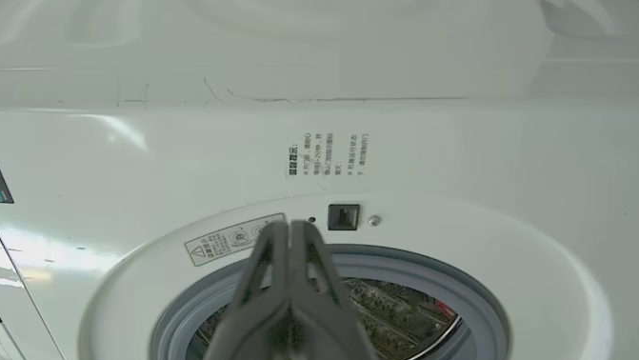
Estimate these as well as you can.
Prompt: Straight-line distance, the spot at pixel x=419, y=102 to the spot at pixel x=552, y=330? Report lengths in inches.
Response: About 11 in, straight-line.

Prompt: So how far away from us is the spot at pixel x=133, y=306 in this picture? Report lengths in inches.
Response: 15 in from the camera.

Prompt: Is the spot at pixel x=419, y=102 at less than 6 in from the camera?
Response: no

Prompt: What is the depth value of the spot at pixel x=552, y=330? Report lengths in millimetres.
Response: Somewhere near 429 mm.

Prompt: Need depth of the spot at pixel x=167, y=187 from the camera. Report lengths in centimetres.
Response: The camera is 29 cm from the spot at pixel x=167, y=187.

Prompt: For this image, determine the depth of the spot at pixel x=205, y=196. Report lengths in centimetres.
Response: It's about 29 cm away.

